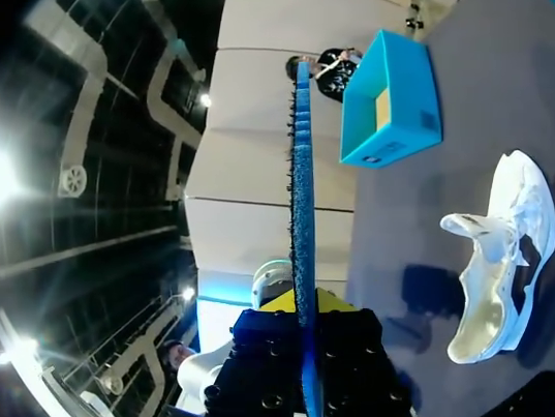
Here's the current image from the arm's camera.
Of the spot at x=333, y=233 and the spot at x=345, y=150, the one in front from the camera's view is the spot at x=345, y=150.
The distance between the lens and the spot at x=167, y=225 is 492 cm.
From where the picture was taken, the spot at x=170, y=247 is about 499 cm away.
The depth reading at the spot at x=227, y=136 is 189 cm.
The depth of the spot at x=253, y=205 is 168 cm.
